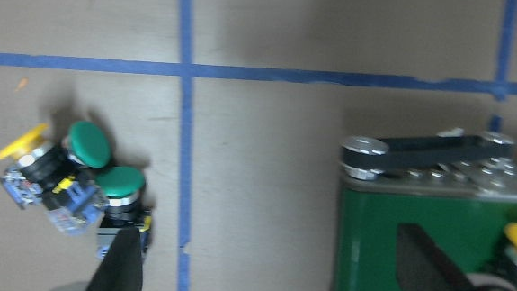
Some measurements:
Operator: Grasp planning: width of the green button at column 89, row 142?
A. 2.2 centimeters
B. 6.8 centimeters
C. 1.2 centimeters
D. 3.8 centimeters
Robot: D. 3.8 centimeters
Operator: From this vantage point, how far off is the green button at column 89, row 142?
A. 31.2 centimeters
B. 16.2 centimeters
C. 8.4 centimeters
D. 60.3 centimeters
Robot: A. 31.2 centimeters
